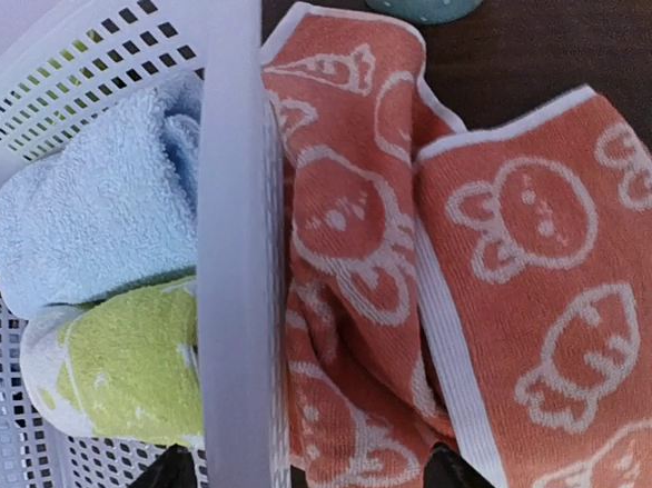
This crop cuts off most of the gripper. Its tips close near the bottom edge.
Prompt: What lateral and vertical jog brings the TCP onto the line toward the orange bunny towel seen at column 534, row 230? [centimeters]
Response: right 8.8 centimetres / up 4.8 centimetres

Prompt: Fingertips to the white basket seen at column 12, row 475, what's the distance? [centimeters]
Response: 24.9 centimetres

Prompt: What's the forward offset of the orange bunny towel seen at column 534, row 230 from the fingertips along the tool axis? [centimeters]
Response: 5.8 centimetres

